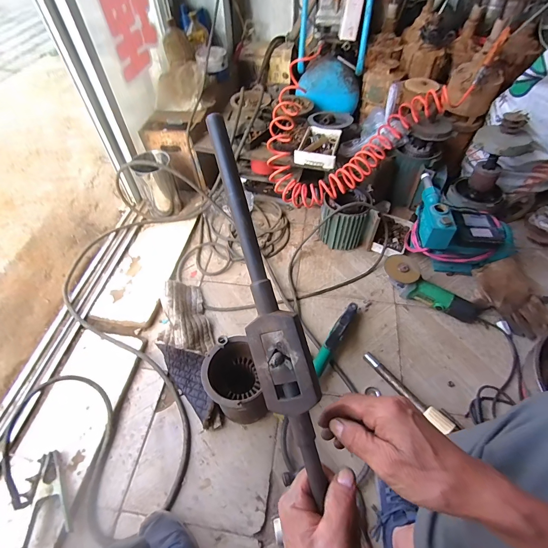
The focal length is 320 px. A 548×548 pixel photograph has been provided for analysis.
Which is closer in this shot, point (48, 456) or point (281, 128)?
point (48, 456)

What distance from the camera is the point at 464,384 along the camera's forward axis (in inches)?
33.14

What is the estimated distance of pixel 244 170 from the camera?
120.2 cm

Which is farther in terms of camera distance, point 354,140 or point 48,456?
point 354,140

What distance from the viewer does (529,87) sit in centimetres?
93.1

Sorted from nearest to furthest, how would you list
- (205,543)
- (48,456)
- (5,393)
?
(205,543) → (48,456) → (5,393)

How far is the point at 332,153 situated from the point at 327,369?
0.669 metres

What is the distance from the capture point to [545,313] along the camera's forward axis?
932mm

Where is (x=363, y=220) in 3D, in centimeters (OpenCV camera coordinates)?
(28.1, -16.9, 101.0)

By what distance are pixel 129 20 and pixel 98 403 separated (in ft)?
3.771

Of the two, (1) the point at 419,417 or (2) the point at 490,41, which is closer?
(1) the point at 419,417

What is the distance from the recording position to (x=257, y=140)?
112.4 cm

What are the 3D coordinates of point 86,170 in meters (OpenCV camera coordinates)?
(-0.745, -0.413, 1.275)

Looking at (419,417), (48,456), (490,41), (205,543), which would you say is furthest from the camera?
(490,41)

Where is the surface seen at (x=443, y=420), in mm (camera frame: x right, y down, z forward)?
(379, 329, 720)

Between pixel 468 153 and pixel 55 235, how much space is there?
152.2cm

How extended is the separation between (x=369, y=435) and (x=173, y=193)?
1077mm

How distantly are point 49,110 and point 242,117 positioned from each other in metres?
1.078

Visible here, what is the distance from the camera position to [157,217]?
3.900 feet

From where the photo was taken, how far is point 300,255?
109.3 centimetres

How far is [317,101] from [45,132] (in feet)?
3.993

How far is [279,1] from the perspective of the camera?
4.819 feet

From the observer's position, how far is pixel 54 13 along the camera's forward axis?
0.774 meters
